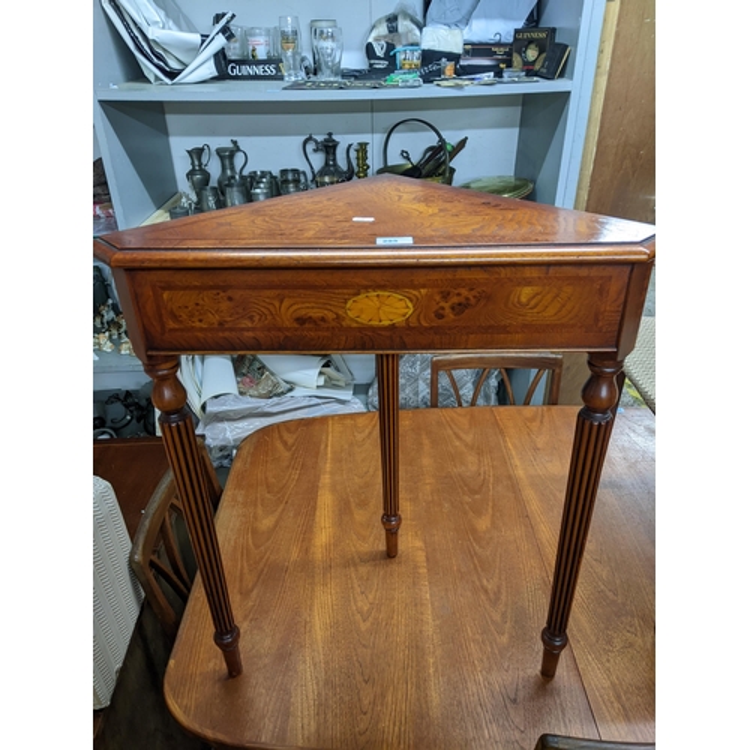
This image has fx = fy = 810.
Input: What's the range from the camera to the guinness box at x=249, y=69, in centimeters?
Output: I'd estimate 216.7cm.
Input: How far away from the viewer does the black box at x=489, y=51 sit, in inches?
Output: That's 86.0in.
